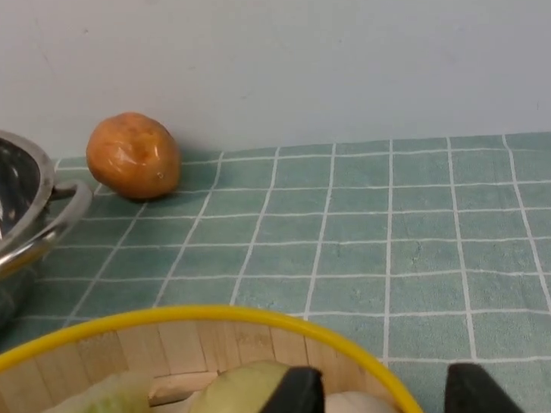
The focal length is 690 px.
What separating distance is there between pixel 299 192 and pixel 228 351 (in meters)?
0.202

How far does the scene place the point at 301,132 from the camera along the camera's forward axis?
557mm

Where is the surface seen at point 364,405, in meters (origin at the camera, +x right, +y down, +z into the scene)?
(0.030, 0.069, 0.233)

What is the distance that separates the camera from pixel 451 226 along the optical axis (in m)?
0.434

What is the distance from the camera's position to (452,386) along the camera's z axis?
0.340ft

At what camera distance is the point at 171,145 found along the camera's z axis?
515 millimetres

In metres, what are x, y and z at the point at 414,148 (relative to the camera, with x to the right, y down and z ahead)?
(0.109, -0.046, 0.537)

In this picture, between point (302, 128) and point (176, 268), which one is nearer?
point (176, 268)

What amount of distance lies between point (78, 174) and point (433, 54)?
0.967 feet

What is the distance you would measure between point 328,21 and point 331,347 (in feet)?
0.950

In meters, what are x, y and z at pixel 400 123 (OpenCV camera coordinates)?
(0.099, -0.066, 0.540)

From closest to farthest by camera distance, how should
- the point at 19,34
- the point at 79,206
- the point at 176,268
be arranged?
the point at 79,206
the point at 176,268
the point at 19,34

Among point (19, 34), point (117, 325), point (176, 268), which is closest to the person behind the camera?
point (117, 325)

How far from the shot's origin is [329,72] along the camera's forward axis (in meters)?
0.524

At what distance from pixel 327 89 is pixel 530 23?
15.5cm

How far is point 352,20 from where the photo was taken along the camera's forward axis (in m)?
0.497

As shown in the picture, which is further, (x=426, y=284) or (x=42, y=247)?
(x=426, y=284)

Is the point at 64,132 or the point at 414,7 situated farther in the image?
the point at 64,132

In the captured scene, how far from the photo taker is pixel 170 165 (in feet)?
1.661

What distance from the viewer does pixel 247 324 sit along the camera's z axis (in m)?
0.307

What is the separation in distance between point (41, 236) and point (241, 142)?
0.842 ft

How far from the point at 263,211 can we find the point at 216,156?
0.354 feet

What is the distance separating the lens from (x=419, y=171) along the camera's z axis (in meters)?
0.503
